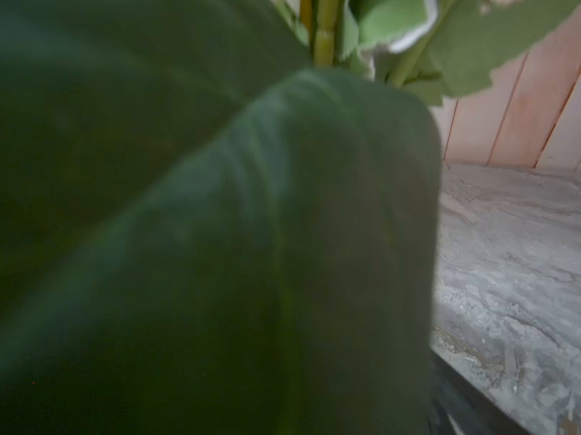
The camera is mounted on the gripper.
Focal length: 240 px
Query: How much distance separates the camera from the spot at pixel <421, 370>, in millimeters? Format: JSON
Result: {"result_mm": 74}
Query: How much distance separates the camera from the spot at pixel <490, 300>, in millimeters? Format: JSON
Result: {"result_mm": 266}
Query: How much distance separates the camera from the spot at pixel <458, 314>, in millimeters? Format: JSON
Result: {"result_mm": 259}
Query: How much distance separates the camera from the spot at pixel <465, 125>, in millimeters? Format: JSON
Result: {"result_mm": 456}
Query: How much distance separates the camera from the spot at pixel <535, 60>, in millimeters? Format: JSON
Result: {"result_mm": 371}
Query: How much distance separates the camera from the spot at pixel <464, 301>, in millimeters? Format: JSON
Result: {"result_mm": 268}
